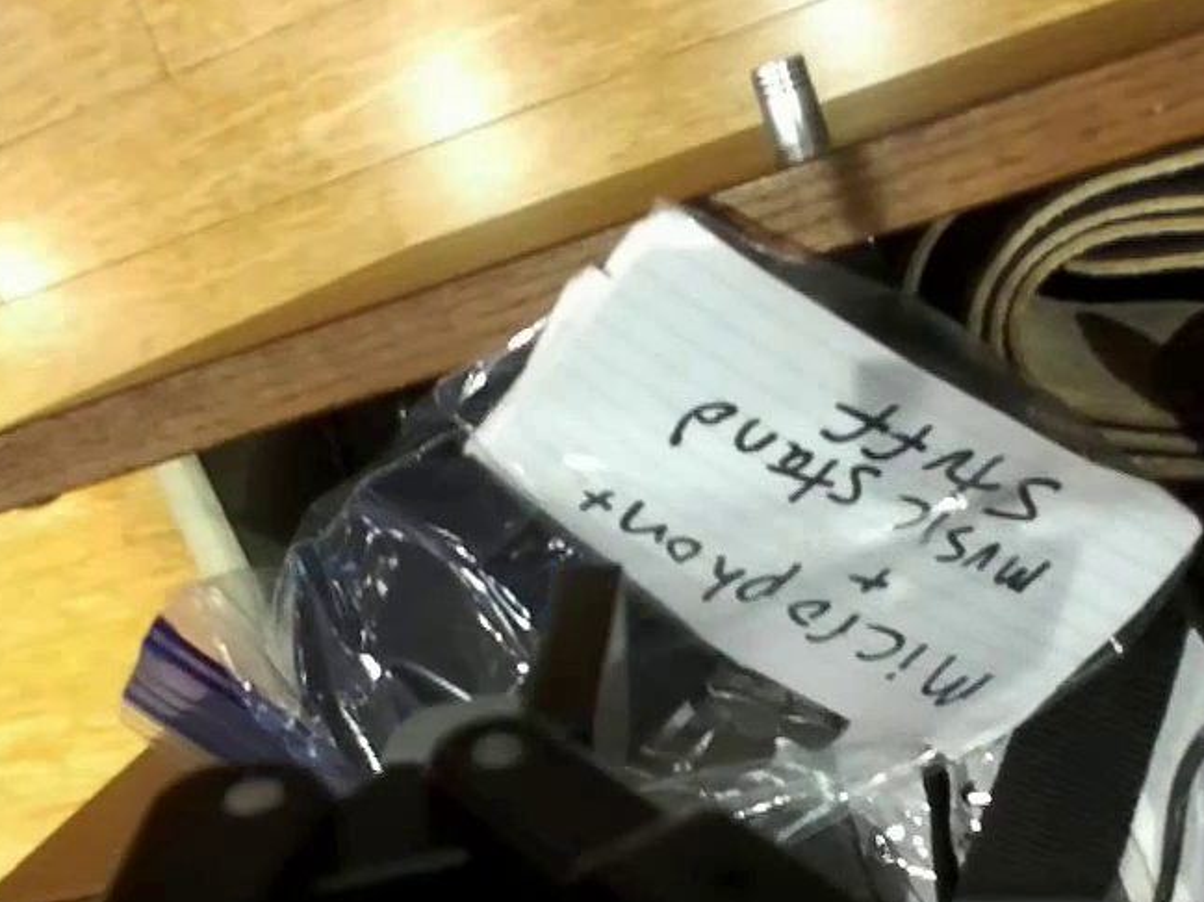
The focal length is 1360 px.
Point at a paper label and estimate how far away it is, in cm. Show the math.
Location: (820, 490)
Edges: (708, 646), (953, 329)
Size in the image = sqrt((953 - 708)**2 + (646 - 329)**2) = 401 px
Physical size ~ 7.7 cm
Distance = focal length * physical size / size in the image = 1360 * 7.7 / 401 = 26.1 cm
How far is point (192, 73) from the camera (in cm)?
130.3
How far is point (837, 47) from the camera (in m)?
1.196
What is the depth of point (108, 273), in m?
1.386
